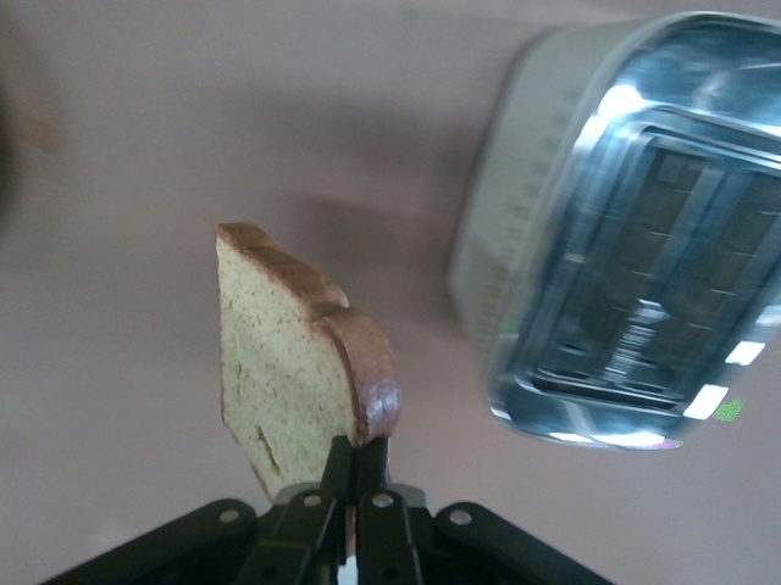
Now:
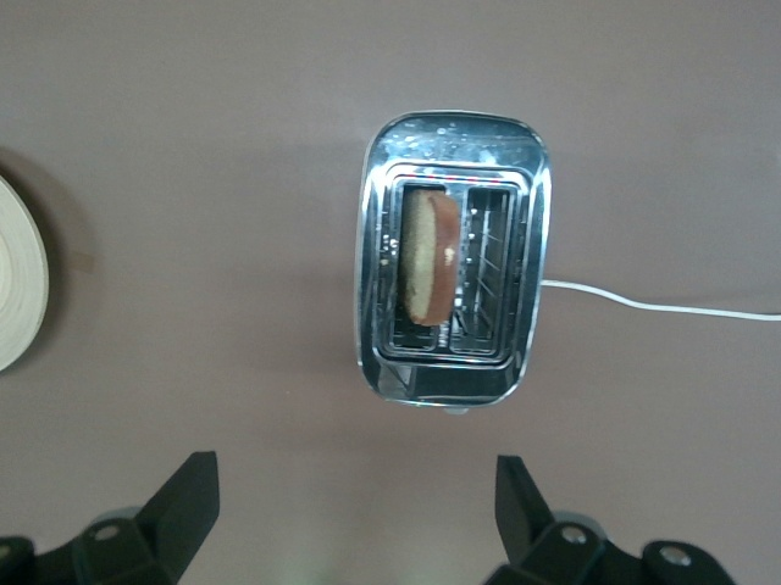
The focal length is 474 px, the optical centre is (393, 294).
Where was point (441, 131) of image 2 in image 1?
[749, 62]
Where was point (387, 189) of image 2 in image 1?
[625, 148]
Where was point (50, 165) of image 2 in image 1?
out of view
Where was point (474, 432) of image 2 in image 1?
hidden
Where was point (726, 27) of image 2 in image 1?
out of view
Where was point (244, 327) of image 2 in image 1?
hidden
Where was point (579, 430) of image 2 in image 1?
hidden
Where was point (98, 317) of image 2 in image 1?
[63, 219]
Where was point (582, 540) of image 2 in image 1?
on the gripper
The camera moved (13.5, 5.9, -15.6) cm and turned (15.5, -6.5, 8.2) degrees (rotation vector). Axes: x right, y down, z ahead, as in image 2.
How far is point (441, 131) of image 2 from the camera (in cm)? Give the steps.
Match in image 1: (749, 62)
Lens distortion: small
With the camera's turn undone = (749, 62) rotated by (-15.5, 6.5, -8.2) degrees = (768, 143)
Shift in x = 768 − 441 = 327 px
Pixels from centre = 768 − 393 = 375 px
Depth = (focal length × move right − pixels from centre × move ahead) / shift = (474 × 13.5 − 375 × (-15.6)) / 327 = (6399 − (-5850)) / 327 = 12249 / 327 = 37.5 cm
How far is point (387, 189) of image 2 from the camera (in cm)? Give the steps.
Match in image 1: (625, 148)
Lens distortion: small
With the camera's turn undone = (625, 148) rotated by (-15.5, 6.5, -8.2) degrees = (666, 241)
Shift in x = 666 − 387 = 279 px
Pixels from centre = 666 − 393 = 273 px
Depth = (focal length × move right − pixels from centre × move ahead) / shift = (474 × 13.5 − 273 × (-15.6)) / 279 = (6399 − (-4258.8)) / 279 = 10657.8 / 279 = 38.2 cm
